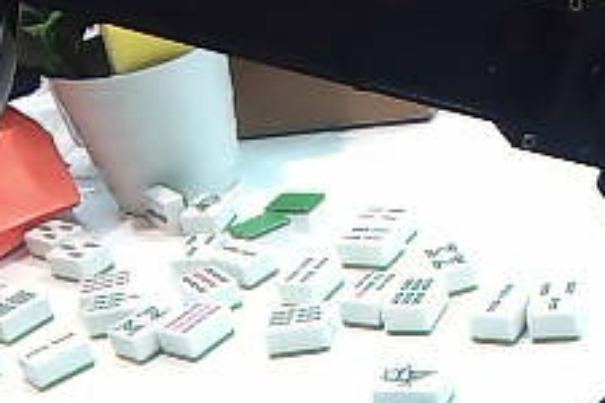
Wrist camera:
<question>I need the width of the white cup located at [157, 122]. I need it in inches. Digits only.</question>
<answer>5.1</answer>
